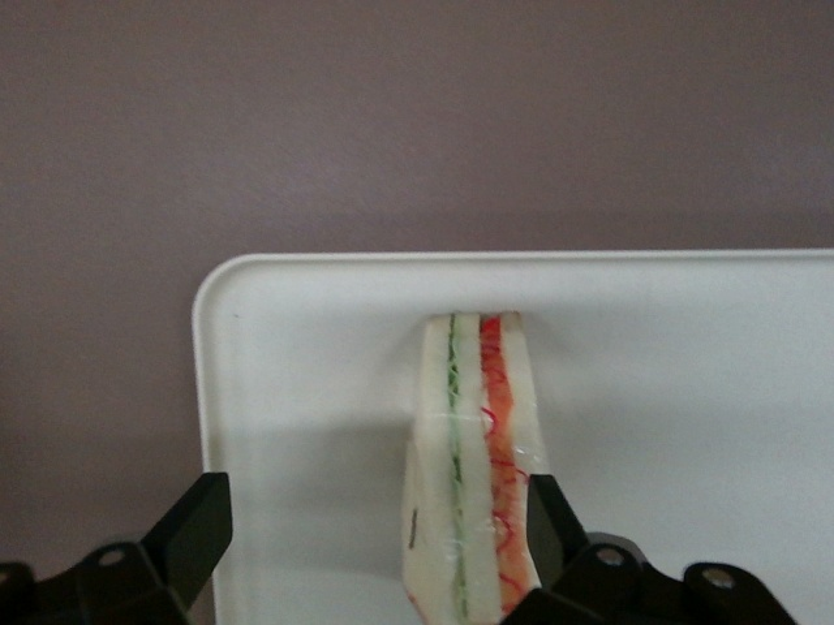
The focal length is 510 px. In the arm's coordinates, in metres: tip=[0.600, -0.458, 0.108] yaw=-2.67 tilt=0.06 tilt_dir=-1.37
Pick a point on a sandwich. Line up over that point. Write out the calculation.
Sandwich: pixel (472, 456)
Spot straight below the gripper: (393, 397)
Error right in the picture ≈ 0.033 m
Error up in the picture ≈ -0.006 m
Picture right, in the arm's axes = (cos(yaw), sin(yaw)) = (cos(-2.67), sin(-2.67)) = (-0.891, -0.454)
Picture up, in the arm's axes = (-sin(yaw), cos(yaw)) = (0.454, -0.891)
Move = error right × picture right + error up × picture up = 0.033 × (-0.891, -0.454) + (-0.006) × (0.454, -0.891) = (-0.032, -0.010) m
New position = tip + move = (0.600, -0.458) + (-0.032, -0.010) = (0.568, -0.468) m
Distance to move = √((-0.032)² + (-0.010)²) = 0.034 m
Lined up to begin with (within 0.02 m)? 0.034 ≥ 0.02, so no
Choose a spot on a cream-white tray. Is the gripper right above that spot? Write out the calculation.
Cream-white tray: pixel (678, 378)
Spot straight below the gripper: (393, 397)
Error right in the picture ≈ 0.152 m
Error up in the picture ≈ 0.007 m
Picture right, in the arm's axes = (cos(yaw), sin(yaw)) = (cos(-2.67), sin(-2.67)) = (-0.891, -0.454)
Picture up, in the arm's axes = (-sin(yaw), cos(yaw)) = (0.454, -0.891)
Move = error right × picture right + error up × picture up = 0.152 × (-0.891, -0.454) + 0.007 × (0.454, -0.891) = (-0.132, -0.075) m
New position = tip + move = (0.600, -0.458) + (-0.132, -0.075) = (0.468, -0.533) m
Distance to move = √((-0.132)² + (-0.075)²) = 0.152 m
Lined up (within 0.02 m)? 0.152 ≥ 0.02, so no
